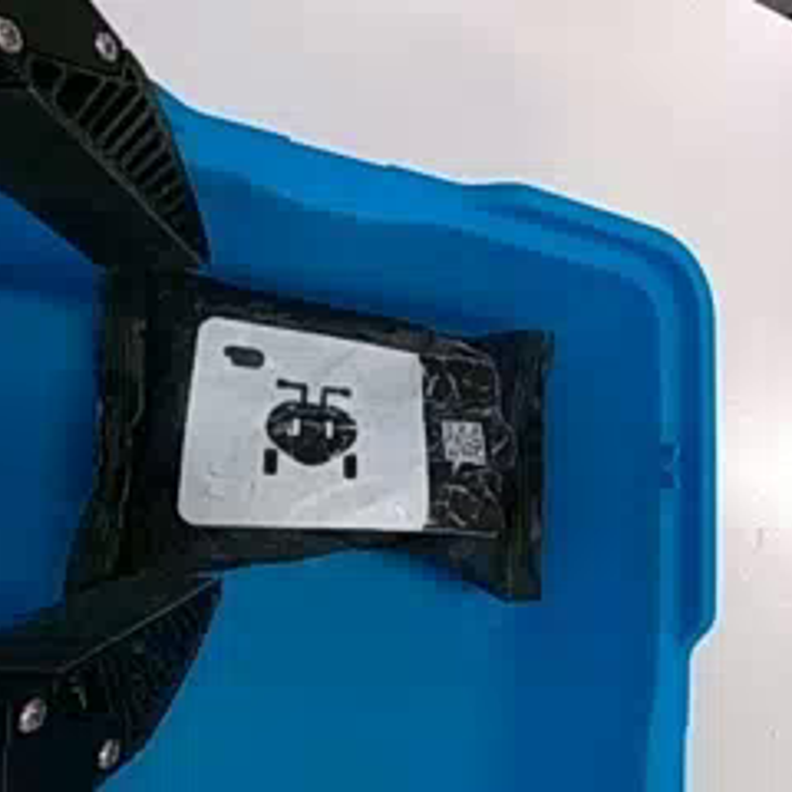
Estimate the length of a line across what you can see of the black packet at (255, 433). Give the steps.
Actual span ≈ 13.2 cm
Edges: (99, 428), (544, 445)
Span in the image = √((544 − 99)² + (445 − 428)²) = 445 px
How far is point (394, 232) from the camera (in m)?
0.189
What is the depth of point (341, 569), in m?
0.233
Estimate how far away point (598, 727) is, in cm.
22.1
